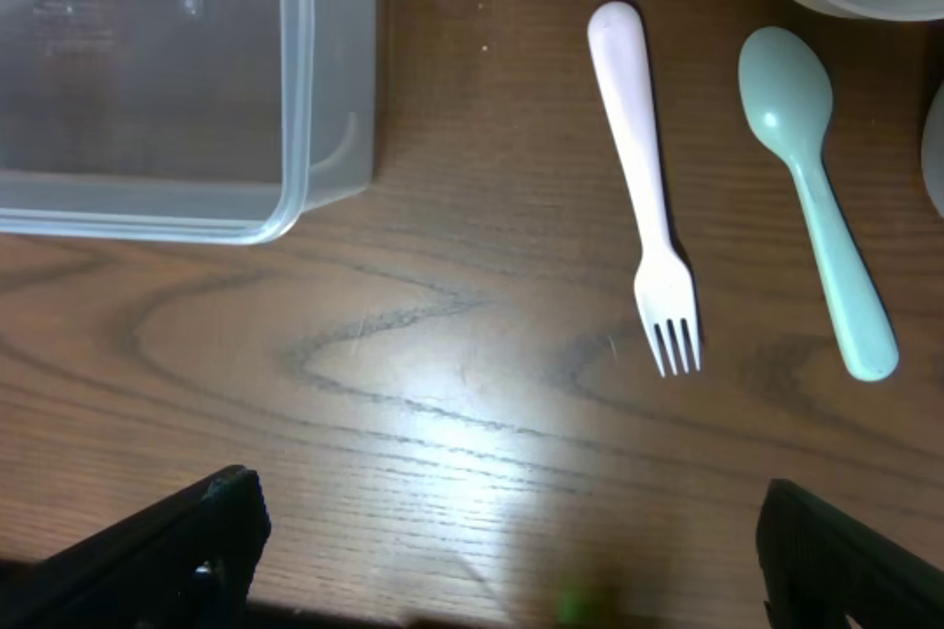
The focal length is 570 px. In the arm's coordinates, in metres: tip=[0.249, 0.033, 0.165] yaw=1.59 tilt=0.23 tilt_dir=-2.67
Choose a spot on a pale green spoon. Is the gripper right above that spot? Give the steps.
Pale green spoon: at (782, 76)
Where the gripper would land: (543, 303)
Error right in the picture ≈ 0.094 m
Error up in the picture ≈ 0.098 m
Picture right, in the arm's axes = (cos(yaw), sin(yaw)) = (cos(1.59), sin(1.59)) = (-0.019, 1.000)
Picture up, in the arm's axes = (-sin(yaw), cos(yaw)) = (-1.000, -0.019)
Move = error right * picture right + error up * picture up = 0.094 * (-0.019, 1.000) + 0.098 * (-1.000, -0.019) = (-0.100, 0.092) m
Goal = tip + move = (0.249, 0.033) + (-0.100, 0.092) = (0.149, 0.125) m
Length of the move = sqrt((-0.100)^2 + 0.092^2) = 0.136 m
Lined up (within 0.02 m)? 0.136 >= 0.02, so no
